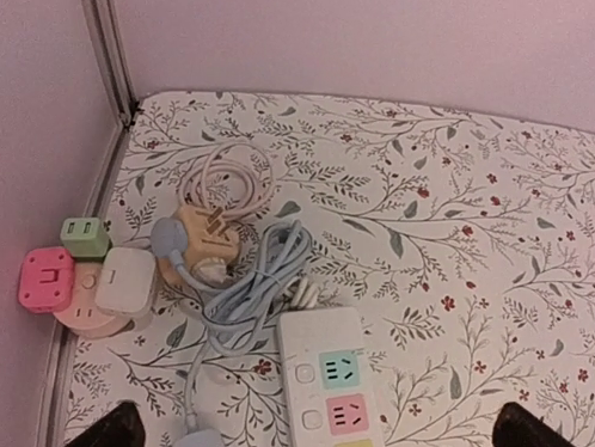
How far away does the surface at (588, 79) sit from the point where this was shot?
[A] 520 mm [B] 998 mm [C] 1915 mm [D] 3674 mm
A
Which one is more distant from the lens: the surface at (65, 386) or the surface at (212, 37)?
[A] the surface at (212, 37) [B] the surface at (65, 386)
A
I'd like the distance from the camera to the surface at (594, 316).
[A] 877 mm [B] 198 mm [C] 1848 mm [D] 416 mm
D
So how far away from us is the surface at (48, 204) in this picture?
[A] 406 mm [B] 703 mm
A
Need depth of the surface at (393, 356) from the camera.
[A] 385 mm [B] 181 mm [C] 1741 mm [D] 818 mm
A
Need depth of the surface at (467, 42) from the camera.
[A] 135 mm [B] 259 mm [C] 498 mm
C
